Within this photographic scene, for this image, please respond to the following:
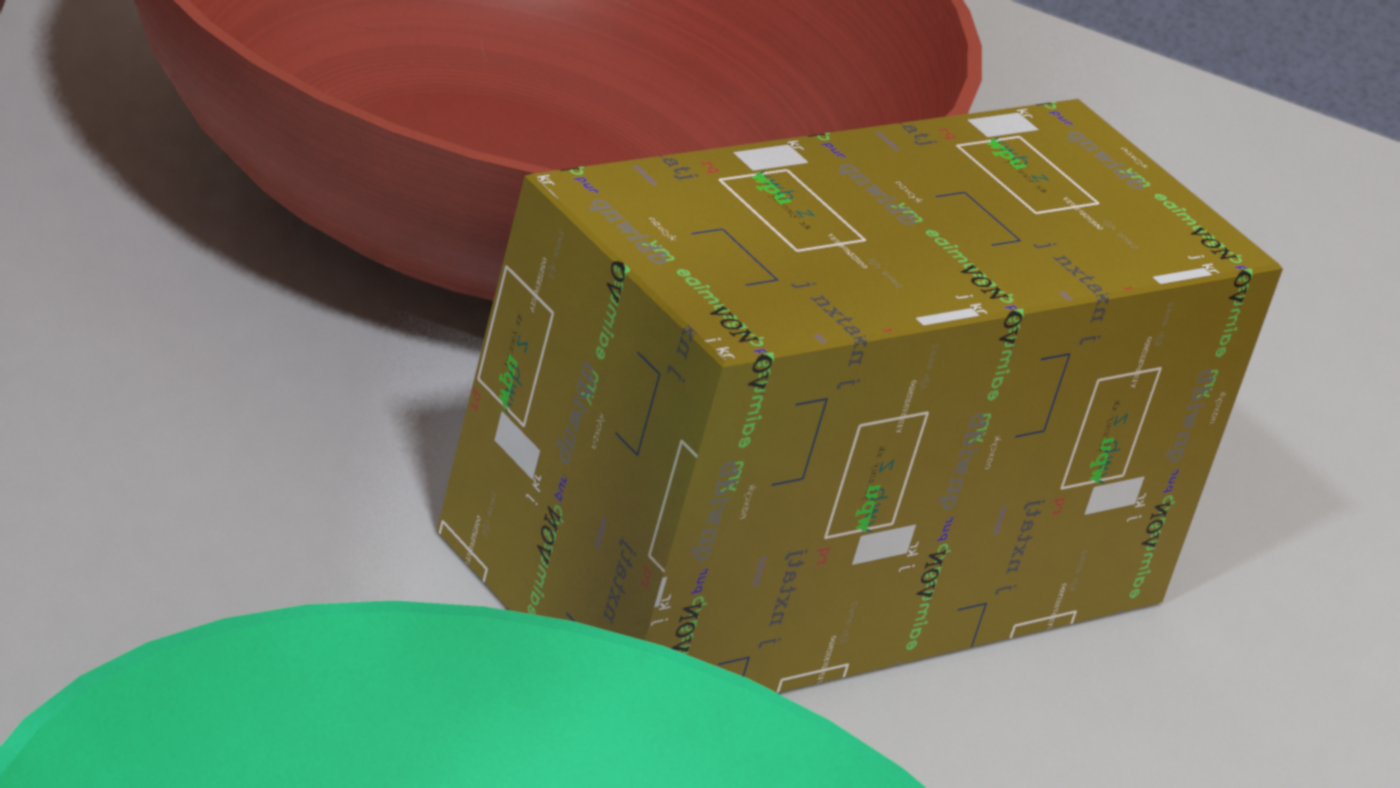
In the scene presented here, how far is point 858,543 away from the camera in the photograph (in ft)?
2.446

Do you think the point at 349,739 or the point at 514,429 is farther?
the point at 514,429

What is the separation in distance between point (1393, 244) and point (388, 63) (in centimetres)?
23.0

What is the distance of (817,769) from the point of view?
69.1 centimetres

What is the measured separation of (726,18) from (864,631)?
203mm

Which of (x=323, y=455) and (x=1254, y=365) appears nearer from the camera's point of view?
(x=323, y=455)

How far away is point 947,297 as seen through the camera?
73.3cm

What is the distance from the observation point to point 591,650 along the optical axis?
69.8cm

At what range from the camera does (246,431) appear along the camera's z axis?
0.788 metres

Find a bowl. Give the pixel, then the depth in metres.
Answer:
[529,98], 0.912 metres

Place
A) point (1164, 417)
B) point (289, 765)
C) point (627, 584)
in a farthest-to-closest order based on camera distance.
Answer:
1. point (1164, 417)
2. point (627, 584)
3. point (289, 765)

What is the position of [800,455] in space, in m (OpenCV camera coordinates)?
(0.017, 0.010, 0.722)

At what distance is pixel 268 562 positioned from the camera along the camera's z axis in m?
0.754

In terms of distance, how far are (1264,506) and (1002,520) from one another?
103mm

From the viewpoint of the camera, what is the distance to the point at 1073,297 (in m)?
0.743

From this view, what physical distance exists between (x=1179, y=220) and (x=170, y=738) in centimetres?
21.9

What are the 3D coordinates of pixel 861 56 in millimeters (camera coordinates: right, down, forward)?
(34, -71, 900)

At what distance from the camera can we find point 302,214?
82.2 cm
